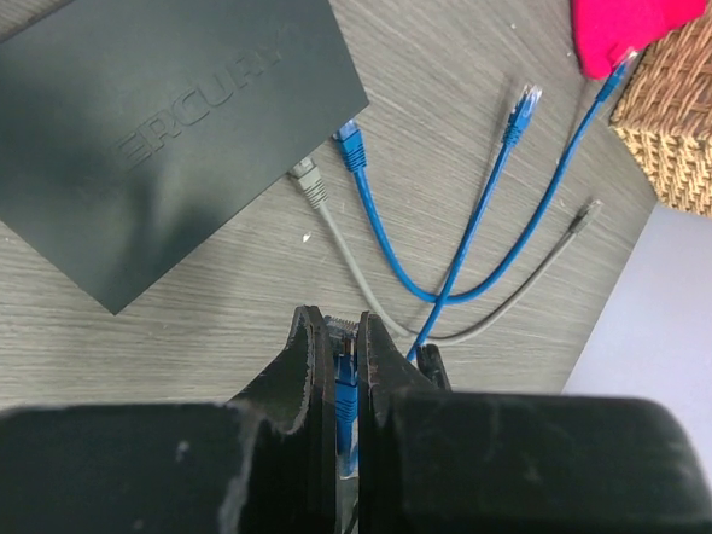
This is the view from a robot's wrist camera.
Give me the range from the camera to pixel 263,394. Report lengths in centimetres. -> around 8.2cm
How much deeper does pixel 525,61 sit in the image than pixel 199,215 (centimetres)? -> around 13.7cm
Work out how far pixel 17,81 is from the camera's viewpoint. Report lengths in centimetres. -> around 15.1cm
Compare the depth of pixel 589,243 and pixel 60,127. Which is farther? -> pixel 589,243
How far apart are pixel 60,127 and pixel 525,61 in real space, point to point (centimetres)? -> around 30.7cm
